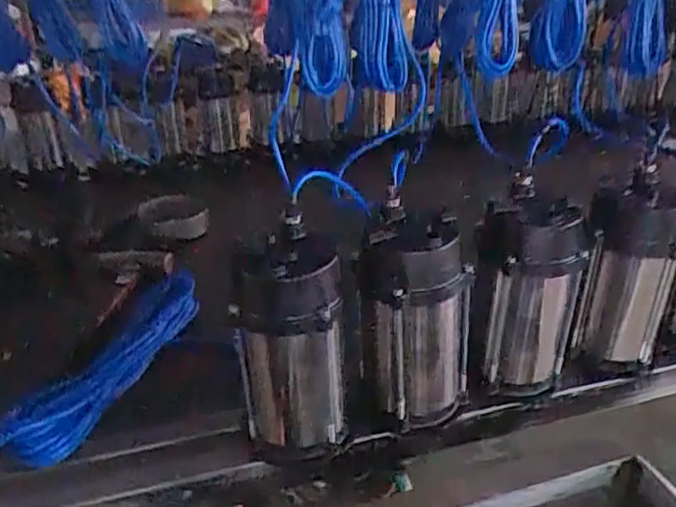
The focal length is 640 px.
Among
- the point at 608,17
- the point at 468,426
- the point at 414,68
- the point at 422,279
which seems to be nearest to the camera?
the point at 422,279

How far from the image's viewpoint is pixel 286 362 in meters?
0.671

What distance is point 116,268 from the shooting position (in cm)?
109.3

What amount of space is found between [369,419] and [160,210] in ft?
2.268

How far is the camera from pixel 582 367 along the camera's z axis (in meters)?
0.830

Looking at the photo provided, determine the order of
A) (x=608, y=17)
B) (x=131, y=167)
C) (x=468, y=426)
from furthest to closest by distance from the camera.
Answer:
(x=131, y=167)
(x=608, y=17)
(x=468, y=426)

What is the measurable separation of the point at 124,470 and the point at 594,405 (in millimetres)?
610

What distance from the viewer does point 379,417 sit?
0.768 metres

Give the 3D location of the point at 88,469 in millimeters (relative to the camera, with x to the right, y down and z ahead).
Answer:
(-285, 248, 747)

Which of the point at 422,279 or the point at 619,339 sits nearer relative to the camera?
the point at 422,279

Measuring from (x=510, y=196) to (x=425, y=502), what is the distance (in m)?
0.361

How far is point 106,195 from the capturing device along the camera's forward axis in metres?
1.370

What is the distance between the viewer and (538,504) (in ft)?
2.337

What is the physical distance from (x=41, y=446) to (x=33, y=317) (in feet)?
1.145

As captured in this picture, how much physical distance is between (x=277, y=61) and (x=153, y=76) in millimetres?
380

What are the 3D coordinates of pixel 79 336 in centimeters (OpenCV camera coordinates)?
(-41.4, 13.3, 104.4)

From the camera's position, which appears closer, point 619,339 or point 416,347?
point 416,347

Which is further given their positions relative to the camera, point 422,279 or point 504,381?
point 504,381

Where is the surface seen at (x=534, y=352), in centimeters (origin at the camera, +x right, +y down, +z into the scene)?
(24.7, 12.4, 78.9)

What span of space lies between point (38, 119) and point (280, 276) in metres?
1.014

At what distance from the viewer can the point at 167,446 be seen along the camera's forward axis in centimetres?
75.7

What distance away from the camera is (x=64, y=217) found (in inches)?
54.27

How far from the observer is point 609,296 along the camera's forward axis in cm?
78.4
